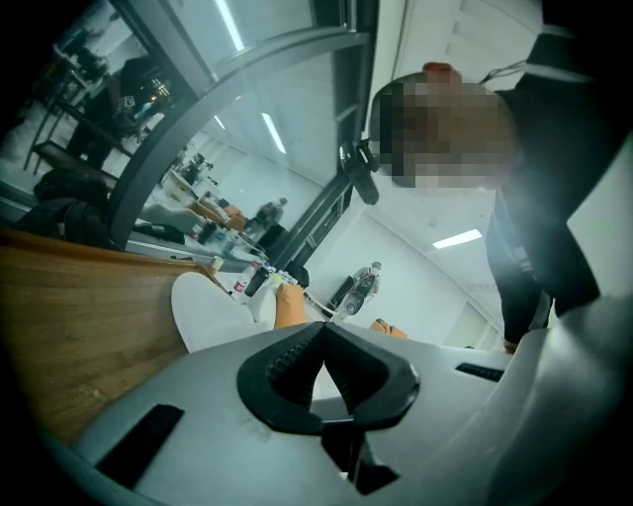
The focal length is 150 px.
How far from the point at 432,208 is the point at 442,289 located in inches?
97.35

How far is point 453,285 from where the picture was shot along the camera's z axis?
3.324 metres

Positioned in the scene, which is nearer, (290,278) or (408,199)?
(290,278)

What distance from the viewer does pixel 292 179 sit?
4322 mm

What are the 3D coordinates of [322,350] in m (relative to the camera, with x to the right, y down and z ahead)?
(0.003, 0.074, 0.098)

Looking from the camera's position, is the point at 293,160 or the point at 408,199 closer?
the point at 408,199

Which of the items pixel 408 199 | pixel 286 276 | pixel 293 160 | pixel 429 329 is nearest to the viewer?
pixel 286 276

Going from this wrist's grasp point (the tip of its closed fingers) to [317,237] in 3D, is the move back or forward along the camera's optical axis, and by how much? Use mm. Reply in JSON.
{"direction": "forward", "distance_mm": 2585}

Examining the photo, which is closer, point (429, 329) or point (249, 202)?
point (429, 329)

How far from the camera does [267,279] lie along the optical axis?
0.946m

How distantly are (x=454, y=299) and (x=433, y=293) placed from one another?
81.2cm

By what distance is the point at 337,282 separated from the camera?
350.0 cm

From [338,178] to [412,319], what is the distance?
3.721 metres

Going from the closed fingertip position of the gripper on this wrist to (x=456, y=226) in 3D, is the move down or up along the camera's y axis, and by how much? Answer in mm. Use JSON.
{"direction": "up", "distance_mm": 496}

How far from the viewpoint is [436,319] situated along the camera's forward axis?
10.435 feet

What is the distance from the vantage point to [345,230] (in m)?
2.868

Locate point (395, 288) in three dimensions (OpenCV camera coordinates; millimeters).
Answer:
(1886, 936, 3430)

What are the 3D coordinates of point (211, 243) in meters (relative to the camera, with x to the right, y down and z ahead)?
(-0.949, -0.062, 1.139)

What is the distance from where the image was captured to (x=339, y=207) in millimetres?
2491

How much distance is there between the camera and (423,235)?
312.4cm

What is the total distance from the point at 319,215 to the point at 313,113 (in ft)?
6.736

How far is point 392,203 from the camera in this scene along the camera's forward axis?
303.9cm

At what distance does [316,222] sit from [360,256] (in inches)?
77.73

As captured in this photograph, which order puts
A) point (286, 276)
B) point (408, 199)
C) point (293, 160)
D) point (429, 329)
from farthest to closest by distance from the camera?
point (293, 160) → point (429, 329) → point (408, 199) → point (286, 276)

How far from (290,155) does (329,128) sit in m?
1.974

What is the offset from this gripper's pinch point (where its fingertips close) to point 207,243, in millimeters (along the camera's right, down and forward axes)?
(-965, -114, 986)

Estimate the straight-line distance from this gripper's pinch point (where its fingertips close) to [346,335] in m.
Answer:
0.024
